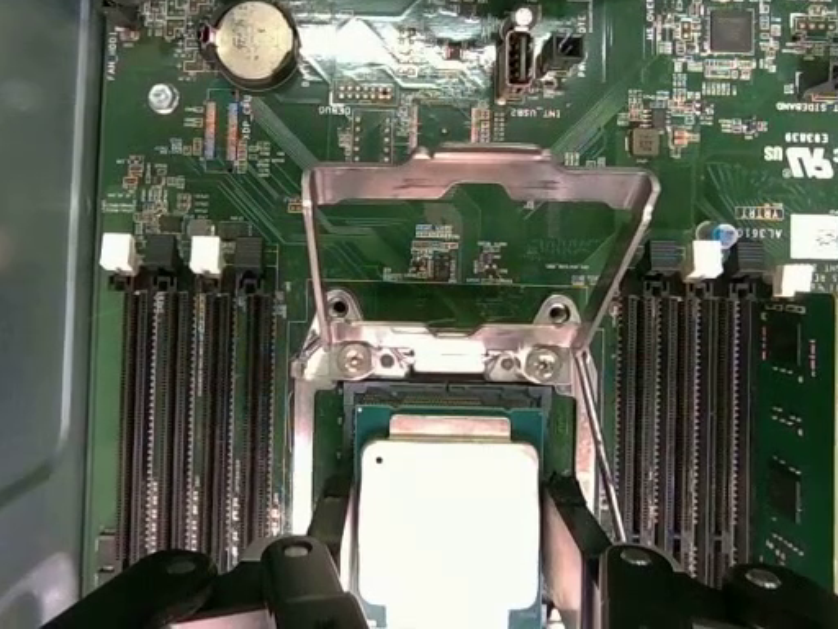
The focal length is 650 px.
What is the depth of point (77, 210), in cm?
15.9
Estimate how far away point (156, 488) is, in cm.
16.1
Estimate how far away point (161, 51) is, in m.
0.167
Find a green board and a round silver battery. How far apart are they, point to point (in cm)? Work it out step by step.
Green board: pixel (406, 90), depth ≈ 16.6 cm
Round silver battery: pixel (256, 41), depth ≈ 16.1 cm
Gap across the image ≈ 3.9 cm
Depth gap = 16.6 − 16.1 = 0.5 cm
Total distance = √(gap across the image² + depth gap²) = √(3.9² + 0.5²) = 3.9 cm
